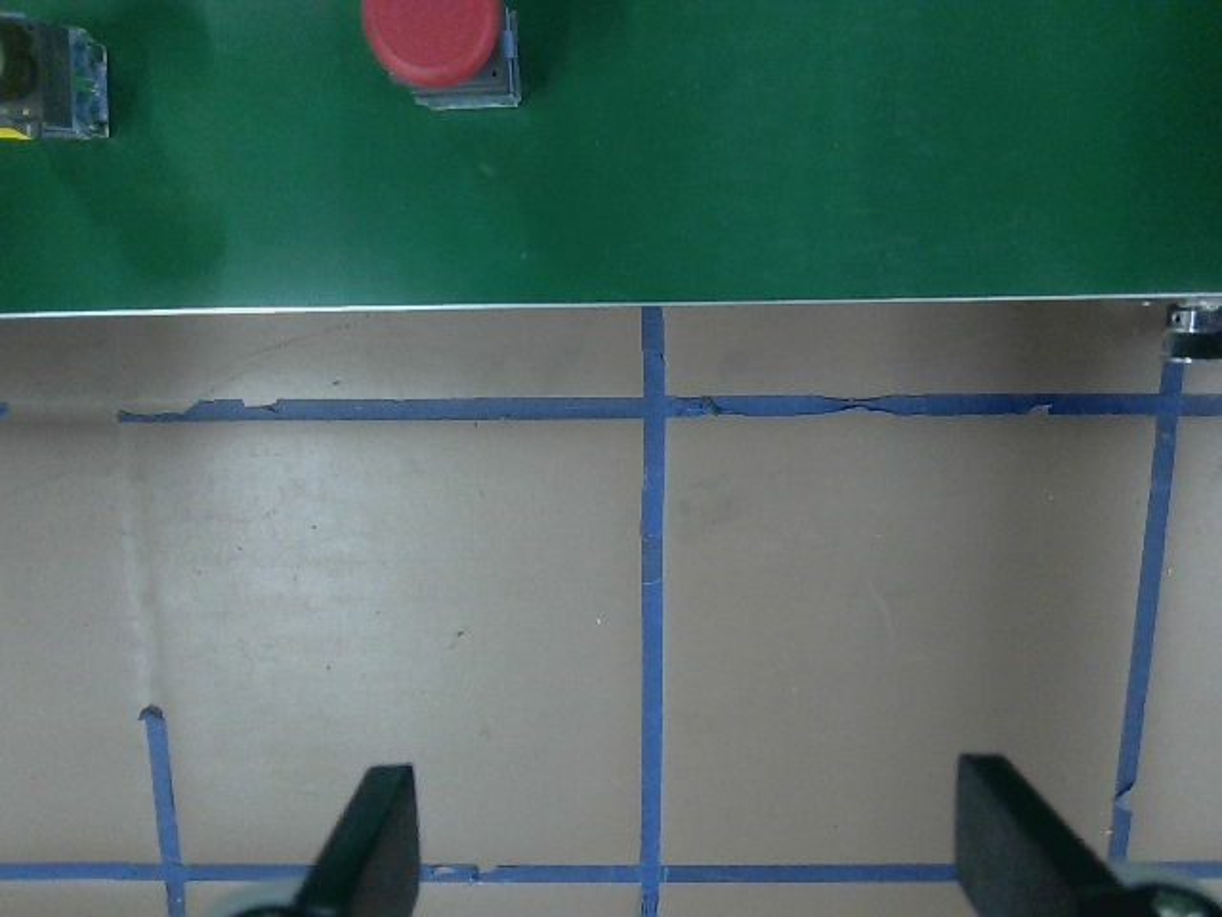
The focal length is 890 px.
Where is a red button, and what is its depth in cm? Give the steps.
Position in the image: (434, 42)
Opposite edges: (369, 43), (495, 43)
Apparent size = 495 − 369 = 126 px
Physical size ≈ 3.8 cm
Depth = focal length × physical size / apparent size = 890 × 3.8 / 126 = 26.8 cm
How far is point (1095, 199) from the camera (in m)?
0.319
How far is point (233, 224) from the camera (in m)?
0.326
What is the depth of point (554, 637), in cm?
43.1
